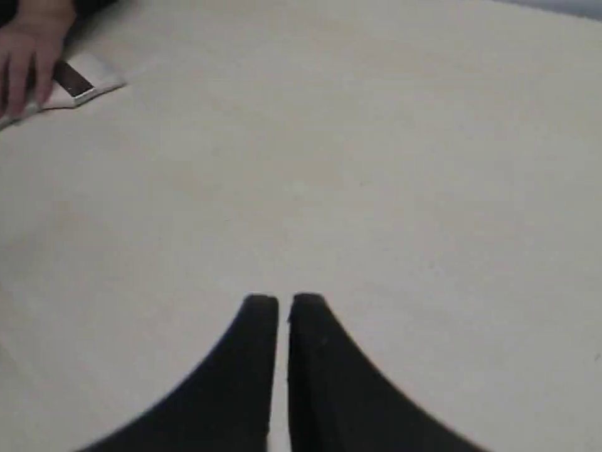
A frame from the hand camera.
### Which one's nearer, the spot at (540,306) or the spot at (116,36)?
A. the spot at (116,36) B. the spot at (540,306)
B

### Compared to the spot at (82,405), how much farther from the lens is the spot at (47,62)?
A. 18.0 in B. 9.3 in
B

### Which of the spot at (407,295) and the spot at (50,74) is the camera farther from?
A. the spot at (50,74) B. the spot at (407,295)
A

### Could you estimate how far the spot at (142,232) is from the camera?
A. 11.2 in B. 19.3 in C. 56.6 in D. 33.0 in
B

